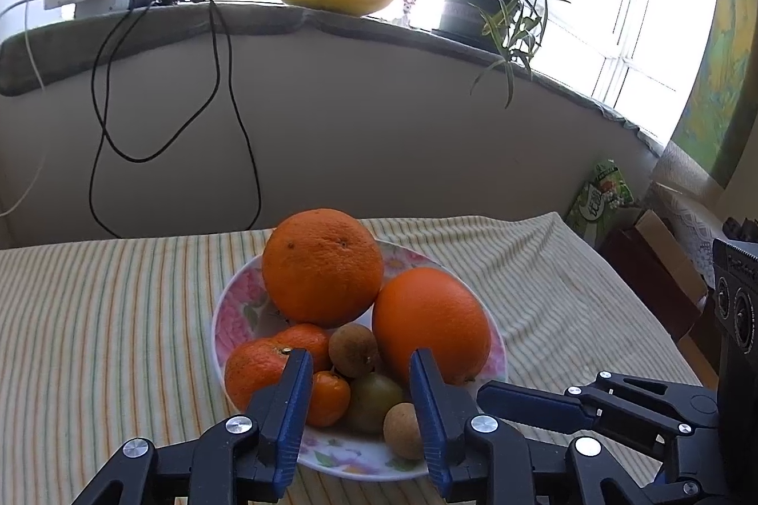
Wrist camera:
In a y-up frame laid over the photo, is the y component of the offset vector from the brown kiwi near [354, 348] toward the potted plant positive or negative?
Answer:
positive
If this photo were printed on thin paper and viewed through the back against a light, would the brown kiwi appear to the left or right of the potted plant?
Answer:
right
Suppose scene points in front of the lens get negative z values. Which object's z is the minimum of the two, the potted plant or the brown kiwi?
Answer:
the potted plant
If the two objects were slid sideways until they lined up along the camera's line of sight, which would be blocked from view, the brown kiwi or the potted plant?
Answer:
the potted plant
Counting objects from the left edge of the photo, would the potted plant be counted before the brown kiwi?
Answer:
no
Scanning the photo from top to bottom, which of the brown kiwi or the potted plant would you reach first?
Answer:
the potted plant
